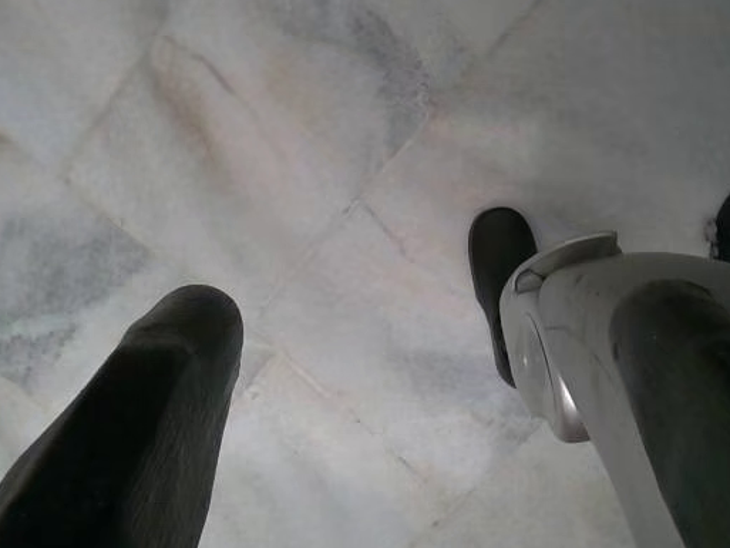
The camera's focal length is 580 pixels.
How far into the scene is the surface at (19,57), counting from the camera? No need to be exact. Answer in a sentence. That's 0.63 m.
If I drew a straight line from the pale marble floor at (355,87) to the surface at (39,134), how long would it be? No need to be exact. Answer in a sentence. I'd say 0.35 m.
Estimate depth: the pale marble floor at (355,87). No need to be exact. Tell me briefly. Estimated at 0.58 m.
